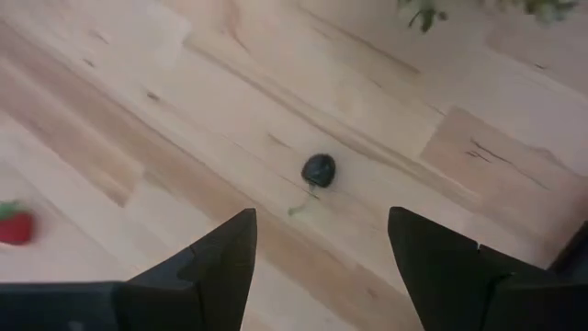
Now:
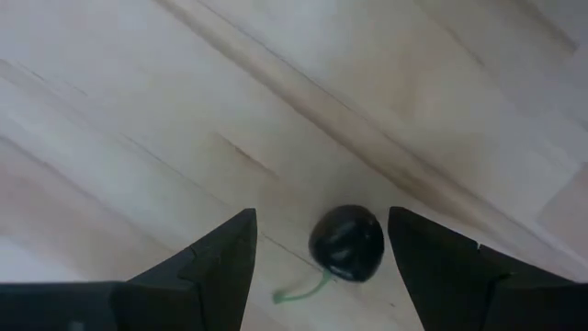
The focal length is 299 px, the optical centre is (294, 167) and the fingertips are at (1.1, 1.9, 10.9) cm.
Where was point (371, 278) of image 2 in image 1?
[331, 184]
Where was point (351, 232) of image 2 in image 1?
[319, 164]
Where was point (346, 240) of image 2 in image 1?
[317, 168]
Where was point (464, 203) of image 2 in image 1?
[383, 153]
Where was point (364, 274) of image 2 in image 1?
[326, 182]
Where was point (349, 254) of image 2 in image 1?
[319, 173]
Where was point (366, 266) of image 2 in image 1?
[327, 179]
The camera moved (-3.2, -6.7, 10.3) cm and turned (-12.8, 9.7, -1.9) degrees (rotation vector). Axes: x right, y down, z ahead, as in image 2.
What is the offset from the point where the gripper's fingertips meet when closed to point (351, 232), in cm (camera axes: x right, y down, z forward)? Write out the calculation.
Match in image 1: (319, 164)
Lens distortion: small
With the camera's turn undone = (319, 164) rotated by (12.8, -9.7, 1.9) degrees = (269, 96)
Disparity in y = 96 - 232 = -136 px
Pixels from centre = 96 - 167 = -71 px
Depth = (focal length * move down - pixels from centre * move ahead) / disparity = (299 * (-6.7) - (-71) * 10.3) / (-136) = (-2003.3 - (-731.3)) / (-136) = -1272 / (-136) = 9.4 cm
Right of the camera = (x - centre x) * depth / focal length = (351 - 294) * 9.4 / 299 = 1.8 cm
Down from the camera = (y - centre y) * depth / focal length = (232 - 167) * 9.4 / 299 = 2.0 cm
Offset = (right, down, depth) - fingertips = (1.8, 2.0, 9.4) - (1.1, 1.9, 10.9) = (0.7, 0.1, -1.5) cm
Between the fingers? yes
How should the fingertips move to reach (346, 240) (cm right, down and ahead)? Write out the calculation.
Match in image 1: (317, 168)
Lens distortion: small
With the camera's turn undone = (317, 168) rotated by (12.8, -9.7, 1.9) degrees = (267, 100)
Disparity in y = 100 - 240 = -140 px
Pixels from centre = 100 - 167 = -67 px
Depth = (focal length * move down - pixels from centre * move ahead) / disparity = (299 * (-6.7) - (-67) * 10.3) / (-140) = (-2003.3 - (-690.1)) / (-140) = -1313.2 / (-140) = 9.4 cm
Right of the camera = (x - centre x) * depth / focal length = (346 - 294) * 9.4 / 299 = 1.6 cm
Down from the camera = (y - centre y) * depth / focal length = (240 - 167) * 9.4 / 299 = 2.3 cm
Offset = (right, down, depth) - fingertips = (1.6, 2.3, 9.4) - (1.1, 1.9, 10.9) = (0.5, 0.4, -1.5) cm
Between the fingers? yes
